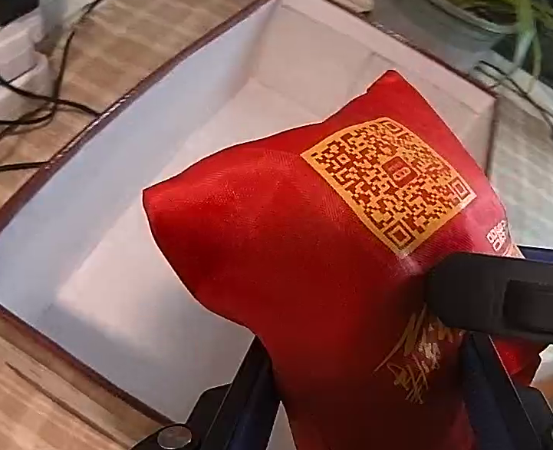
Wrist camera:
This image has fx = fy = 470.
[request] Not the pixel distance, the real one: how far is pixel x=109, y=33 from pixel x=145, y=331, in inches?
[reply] My estimate is 10.6 in.
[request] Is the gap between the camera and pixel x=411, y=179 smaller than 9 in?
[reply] Yep.
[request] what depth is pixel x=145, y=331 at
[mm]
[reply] Estimated at 244 mm.
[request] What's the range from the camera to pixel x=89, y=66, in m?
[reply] About 0.346 m from the camera.
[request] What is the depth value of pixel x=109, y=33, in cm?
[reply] That's 37.5 cm.
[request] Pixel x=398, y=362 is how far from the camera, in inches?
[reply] That's 4.1 in.
